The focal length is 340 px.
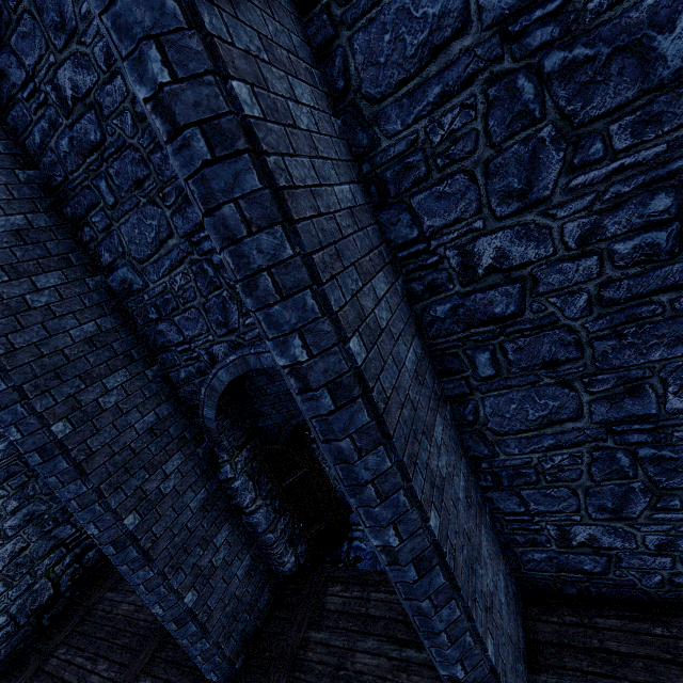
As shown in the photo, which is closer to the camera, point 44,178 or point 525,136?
point 525,136

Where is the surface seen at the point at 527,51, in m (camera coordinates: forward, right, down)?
(2.43, 1.33, -2.06)

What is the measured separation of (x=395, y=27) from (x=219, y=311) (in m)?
3.39

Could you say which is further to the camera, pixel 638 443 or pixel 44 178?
pixel 44 178

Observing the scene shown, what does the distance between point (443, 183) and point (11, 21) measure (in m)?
5.11

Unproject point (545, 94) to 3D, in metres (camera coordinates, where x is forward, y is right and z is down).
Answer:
(2.49, 1.49, -1.80)

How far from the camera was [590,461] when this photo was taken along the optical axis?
3.54 m

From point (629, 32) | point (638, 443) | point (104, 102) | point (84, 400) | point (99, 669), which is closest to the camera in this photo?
point (629, 32)

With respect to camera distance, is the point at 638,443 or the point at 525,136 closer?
the point at 525,136

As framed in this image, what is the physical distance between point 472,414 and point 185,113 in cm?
362

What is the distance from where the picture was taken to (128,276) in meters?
4.79

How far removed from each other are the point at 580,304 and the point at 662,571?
10.9 feet

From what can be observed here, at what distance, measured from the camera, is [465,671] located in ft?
9.16

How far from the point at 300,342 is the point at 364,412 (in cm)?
62

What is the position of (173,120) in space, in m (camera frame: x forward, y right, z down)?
(1.65, -0.81, -1.07)

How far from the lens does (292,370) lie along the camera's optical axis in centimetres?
205

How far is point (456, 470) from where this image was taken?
3.42 metres

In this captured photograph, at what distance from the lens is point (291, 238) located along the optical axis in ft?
6.24

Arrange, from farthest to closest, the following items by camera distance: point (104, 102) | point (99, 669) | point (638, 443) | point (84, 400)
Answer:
point (99, 669) > point (84, 400) > point (104, 102) > point (638, 443)

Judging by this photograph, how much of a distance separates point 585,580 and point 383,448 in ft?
13.1

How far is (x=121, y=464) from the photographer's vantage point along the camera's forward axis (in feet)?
14.9

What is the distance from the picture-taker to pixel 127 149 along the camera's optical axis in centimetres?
394

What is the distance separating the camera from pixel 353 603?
5.45 meters
